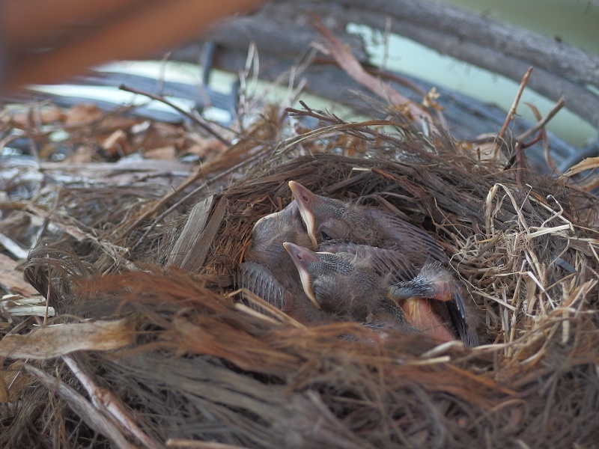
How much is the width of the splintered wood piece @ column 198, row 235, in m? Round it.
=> 0.01 m.
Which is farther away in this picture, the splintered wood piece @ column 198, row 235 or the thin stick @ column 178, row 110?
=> The thin stick.
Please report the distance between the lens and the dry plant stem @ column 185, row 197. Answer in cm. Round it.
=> 33 cm.
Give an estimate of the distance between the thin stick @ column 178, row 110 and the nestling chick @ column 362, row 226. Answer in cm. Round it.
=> 9 cm.
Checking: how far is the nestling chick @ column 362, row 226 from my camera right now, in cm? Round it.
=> 32 cm.
